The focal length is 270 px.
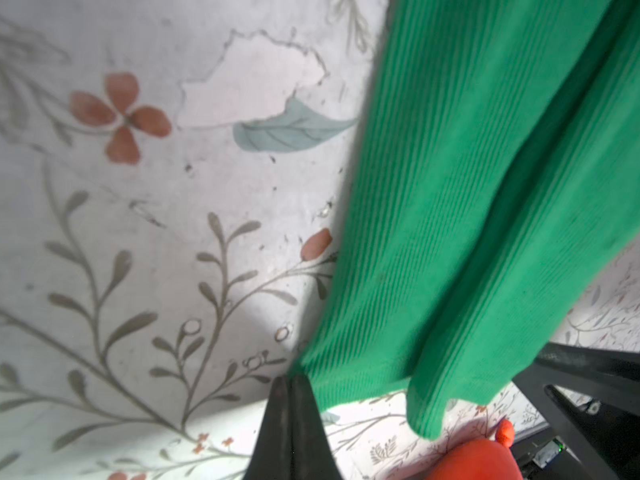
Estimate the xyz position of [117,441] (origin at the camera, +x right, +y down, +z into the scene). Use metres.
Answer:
(-0.059, 0.055, 0.073)

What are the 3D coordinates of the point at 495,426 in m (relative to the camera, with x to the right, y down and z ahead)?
(0.157, 0.157, 0.261)

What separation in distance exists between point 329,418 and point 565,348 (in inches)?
5.75

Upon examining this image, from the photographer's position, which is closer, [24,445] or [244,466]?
[24,445]

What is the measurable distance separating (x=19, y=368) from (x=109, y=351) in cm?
1.7

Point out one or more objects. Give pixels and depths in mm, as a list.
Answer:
- ribbed cloth (493, 208): 98 mm

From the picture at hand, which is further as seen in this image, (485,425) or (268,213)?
(485,425)

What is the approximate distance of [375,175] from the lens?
0.076m

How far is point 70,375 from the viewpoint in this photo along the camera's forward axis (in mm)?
59

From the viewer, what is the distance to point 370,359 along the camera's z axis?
0.350ft

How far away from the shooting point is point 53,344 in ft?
0.180

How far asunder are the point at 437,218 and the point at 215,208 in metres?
0.068

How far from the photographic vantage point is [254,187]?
0.064 meters

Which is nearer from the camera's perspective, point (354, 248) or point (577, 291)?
point (354, 248)

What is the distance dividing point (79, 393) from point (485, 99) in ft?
0.422

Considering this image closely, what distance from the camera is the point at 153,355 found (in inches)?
2.67

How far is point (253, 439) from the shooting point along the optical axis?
0.102 meters

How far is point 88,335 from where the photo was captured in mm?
58
